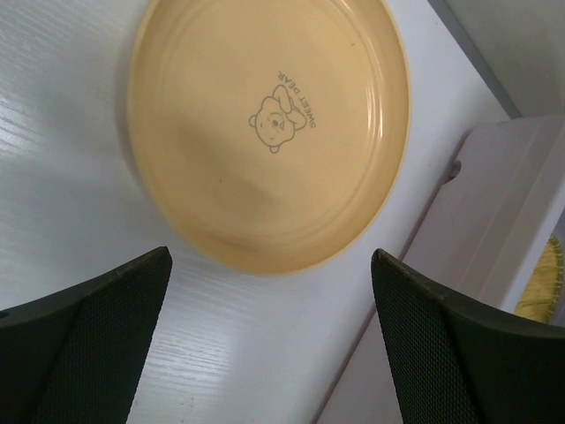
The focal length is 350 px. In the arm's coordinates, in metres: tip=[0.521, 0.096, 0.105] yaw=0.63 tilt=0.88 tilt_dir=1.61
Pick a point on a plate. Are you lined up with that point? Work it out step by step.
Plate: at (265, 132)
Spot straight below the gripper: (204, 222)
Error right in the image ≈ 0.044 m
Error up in the image ≈ 0.055 m
Image right, in the arm's axes = (cos(yaw), sin(yaw)) = (cos(0.63), sin(0.63)) = (0.808, 0.589)
Image up, in the arm's axes = (-sin(yaw), cos(yaw)) = (-0.589, 0.808)
Move = error right × image right + error up × image up = 0.044 × (0.808, 0.589) + 0.055 × (-0.589, 0.808) = (0.003, 0.070) m
New position = tip + move = (0.521, 0.096) + (0.003, 0.070) = (0.524, 0.166) m
Distance to move = √(0.003² + 0.070²) = 0.070 m
Lined up (within 0.02 m)? 0.070 ≥ 0.02, so no
